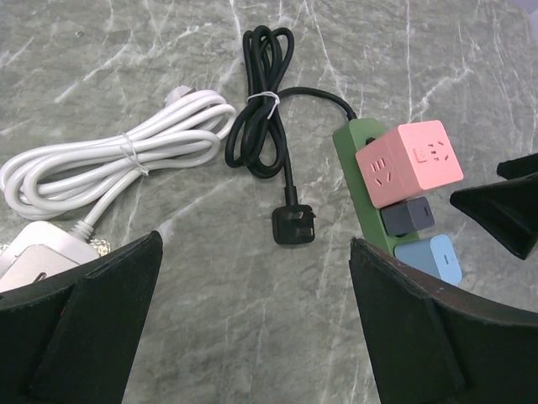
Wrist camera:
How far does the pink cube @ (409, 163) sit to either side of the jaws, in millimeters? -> 121 to the right
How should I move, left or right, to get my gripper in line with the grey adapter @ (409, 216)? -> right
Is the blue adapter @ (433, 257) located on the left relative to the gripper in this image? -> Nope
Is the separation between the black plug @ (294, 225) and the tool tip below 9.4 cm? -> Nope
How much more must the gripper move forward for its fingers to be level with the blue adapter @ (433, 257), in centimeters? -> 6.2
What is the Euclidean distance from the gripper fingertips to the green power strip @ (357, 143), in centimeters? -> 22.3
